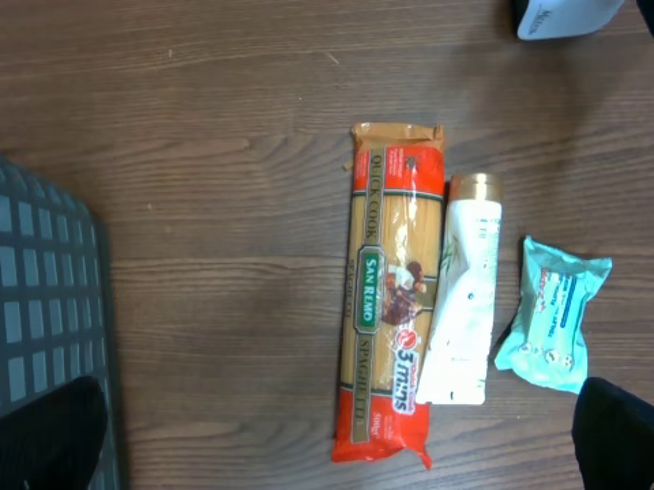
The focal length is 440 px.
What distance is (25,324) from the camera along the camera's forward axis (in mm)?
307

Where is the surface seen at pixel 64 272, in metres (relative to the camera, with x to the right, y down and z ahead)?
(-0.220, 0.023, 0.372)

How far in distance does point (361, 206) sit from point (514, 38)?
238 millimetres

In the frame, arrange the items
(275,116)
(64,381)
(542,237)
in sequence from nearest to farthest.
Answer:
(64,381) → (542,237) → (275,116)

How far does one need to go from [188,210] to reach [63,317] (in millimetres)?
154

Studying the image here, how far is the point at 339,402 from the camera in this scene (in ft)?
1.36

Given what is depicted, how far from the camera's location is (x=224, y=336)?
1.457ft

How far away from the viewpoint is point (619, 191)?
42.8 cm

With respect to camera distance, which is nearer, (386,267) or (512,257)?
(386,267)

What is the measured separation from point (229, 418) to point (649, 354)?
1.346 ft

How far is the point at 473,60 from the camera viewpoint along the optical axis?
45.0 cm

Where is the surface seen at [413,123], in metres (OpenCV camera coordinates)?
(0.088, -0.124, 0.448)

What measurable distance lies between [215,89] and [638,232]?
44.8cm

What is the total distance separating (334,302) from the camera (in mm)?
439

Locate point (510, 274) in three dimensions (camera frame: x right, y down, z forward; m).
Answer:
(0.179, 0.029, 0.429)

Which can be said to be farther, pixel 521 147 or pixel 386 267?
pixel 521 147

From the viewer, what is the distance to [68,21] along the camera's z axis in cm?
48.4

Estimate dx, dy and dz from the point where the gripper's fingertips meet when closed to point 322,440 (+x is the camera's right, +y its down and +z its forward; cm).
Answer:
(-0.5, 15.7, 33.5)

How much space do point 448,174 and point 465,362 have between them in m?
0.18

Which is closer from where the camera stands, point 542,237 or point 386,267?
point 386,267

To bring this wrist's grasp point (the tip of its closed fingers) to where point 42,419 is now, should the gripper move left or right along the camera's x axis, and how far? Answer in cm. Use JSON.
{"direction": "left", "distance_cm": 4.9}

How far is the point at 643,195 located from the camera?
0.43 m

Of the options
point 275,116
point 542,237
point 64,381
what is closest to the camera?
point 64,381

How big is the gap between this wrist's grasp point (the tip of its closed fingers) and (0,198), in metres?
0.31

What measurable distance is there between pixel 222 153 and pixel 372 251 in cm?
18.7

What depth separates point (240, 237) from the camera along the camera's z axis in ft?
1.48

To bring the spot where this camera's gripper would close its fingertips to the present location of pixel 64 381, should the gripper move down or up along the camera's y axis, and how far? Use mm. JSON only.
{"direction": "down", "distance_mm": 73}
